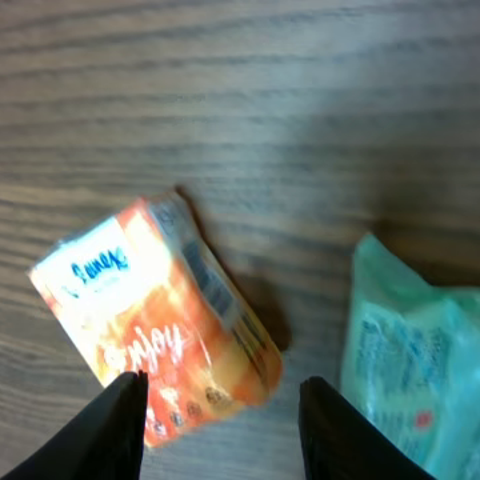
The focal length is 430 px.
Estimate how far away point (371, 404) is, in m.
0.123
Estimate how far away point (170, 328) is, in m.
0.123
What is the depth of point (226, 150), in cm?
14.2
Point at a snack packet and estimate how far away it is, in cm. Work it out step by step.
Location: (139, 292)
Endpoints: (97, 225), (219, 418)
Apparent span = √((219 - 97)² + (418 - 225)²) = 228 px
Actual span ≈ 6.7 cm
Depth = focal length × actual span / apparent span = 430 × 6.7 / 228 = 12.6 cm
